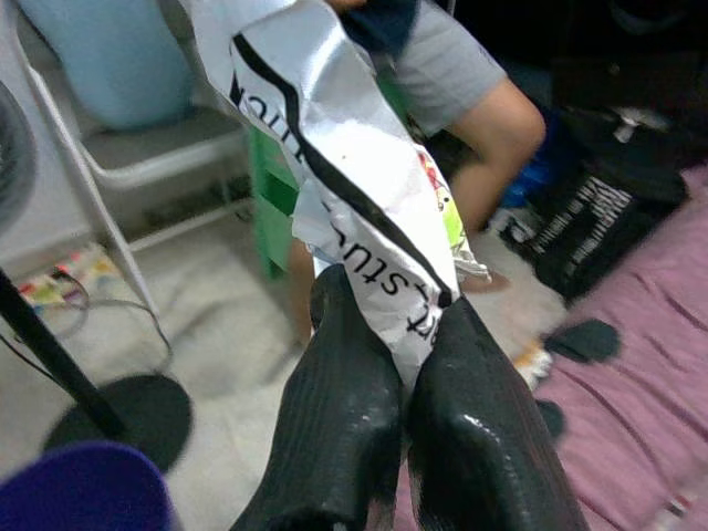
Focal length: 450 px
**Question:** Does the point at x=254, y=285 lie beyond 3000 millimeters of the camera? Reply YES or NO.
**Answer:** NO

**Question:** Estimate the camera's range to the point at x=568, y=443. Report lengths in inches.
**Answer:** 14.8 inches from the camera.

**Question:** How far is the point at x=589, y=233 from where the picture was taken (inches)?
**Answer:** I'd say 39.5 inches.

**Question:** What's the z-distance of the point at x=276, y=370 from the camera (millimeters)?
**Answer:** Looks like 1003 millimeters.

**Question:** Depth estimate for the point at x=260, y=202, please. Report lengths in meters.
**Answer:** 1.066 meters from the camera.

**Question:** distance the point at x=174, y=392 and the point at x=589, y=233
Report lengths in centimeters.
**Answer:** It's about 96.4 centimeters.

